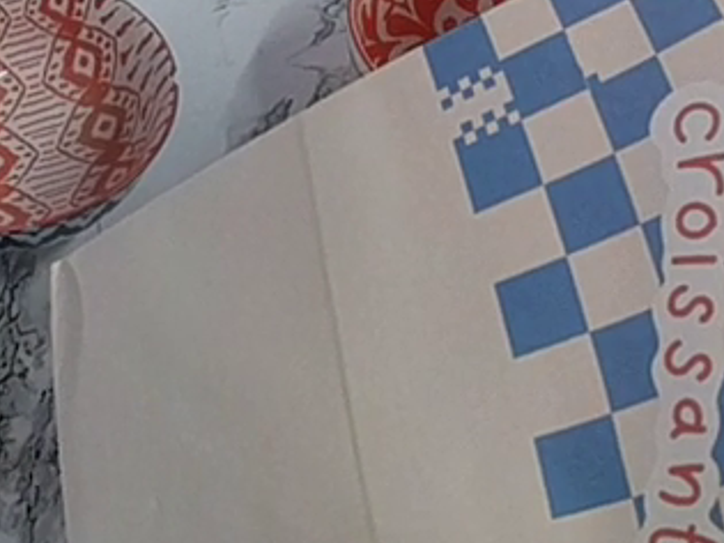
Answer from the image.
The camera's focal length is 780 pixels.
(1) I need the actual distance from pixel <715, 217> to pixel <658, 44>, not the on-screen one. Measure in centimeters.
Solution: 3 cm
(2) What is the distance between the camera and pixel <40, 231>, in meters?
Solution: 0.23 m
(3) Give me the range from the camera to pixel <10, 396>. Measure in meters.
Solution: 0.25 m
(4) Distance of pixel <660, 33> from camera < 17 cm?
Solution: yes
